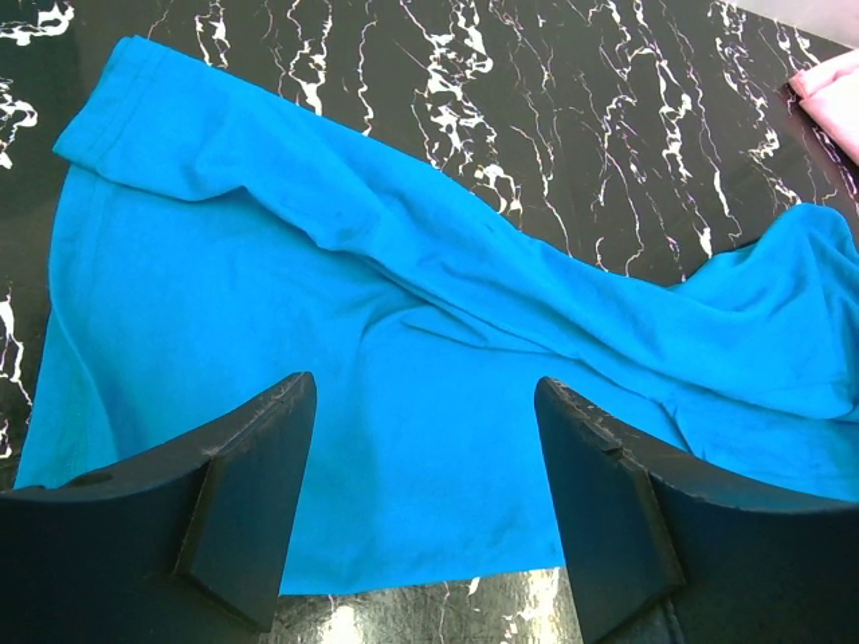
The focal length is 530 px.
(1) Tell me whether the cloth at pixel [243, 242] is left or right of the end effector.
Solution: left
(2) what is distance of the cloth at pixel [243, 242] to the camera
[inches]
Solution: 11.3
